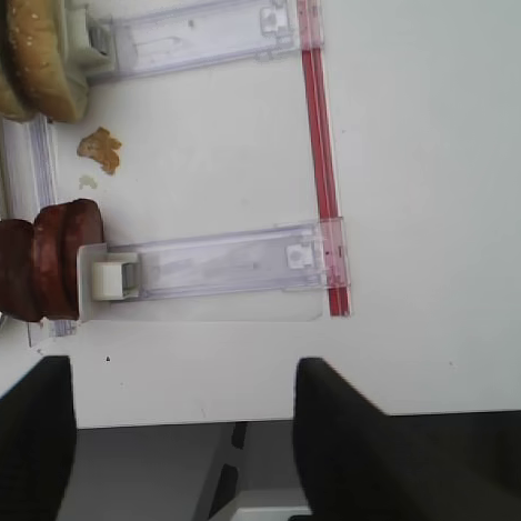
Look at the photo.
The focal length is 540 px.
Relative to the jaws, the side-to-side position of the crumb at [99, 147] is 4.9 centimetres left.
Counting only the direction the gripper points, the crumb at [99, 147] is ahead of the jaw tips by 22.1 centimetres.
